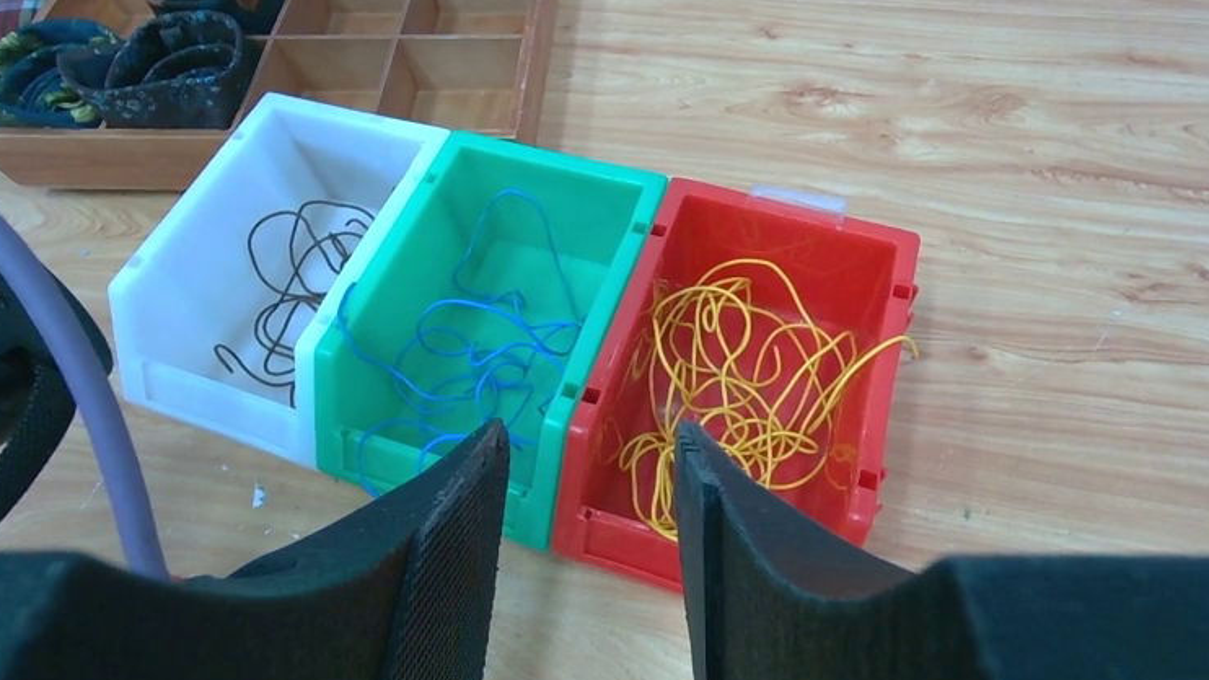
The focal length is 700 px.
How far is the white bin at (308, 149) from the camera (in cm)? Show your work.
Physical size ≈ 18.5 cm
Edges: (192, 425), (321, 104)
Size in pixels = √((321 − 192)² + (425 − 104)²) = 346 px
Distance from the camera = focal length × physical size ÷ size in pixels = 700 × 18.5 ÷ 346 = 37.4 cm
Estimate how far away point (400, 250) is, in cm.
33.5
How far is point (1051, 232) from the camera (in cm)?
40.5
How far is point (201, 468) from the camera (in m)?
0.37
